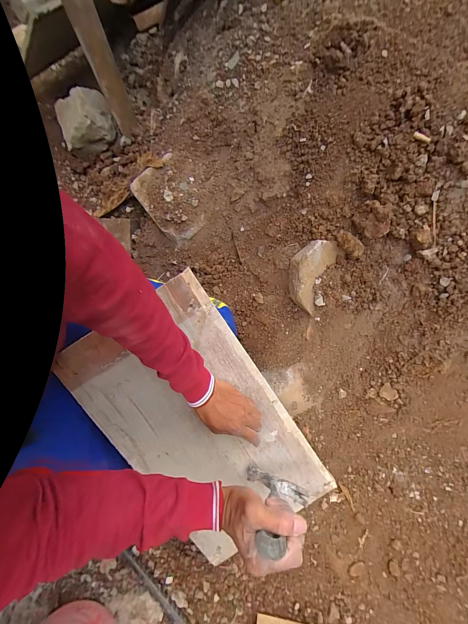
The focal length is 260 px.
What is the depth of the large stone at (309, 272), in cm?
54.3
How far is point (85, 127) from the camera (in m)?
0.78
